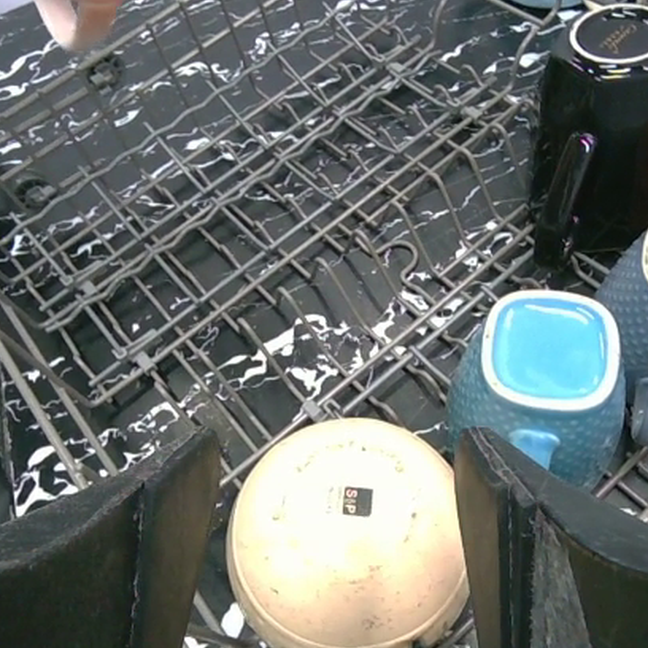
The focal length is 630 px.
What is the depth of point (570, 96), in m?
0.306
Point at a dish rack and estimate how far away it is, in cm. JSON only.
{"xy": [248, 227], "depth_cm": 44.8}
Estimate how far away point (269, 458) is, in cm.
24.7
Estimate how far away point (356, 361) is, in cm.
37.7
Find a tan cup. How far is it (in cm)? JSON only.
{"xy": [347, 564], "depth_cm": 21.4}
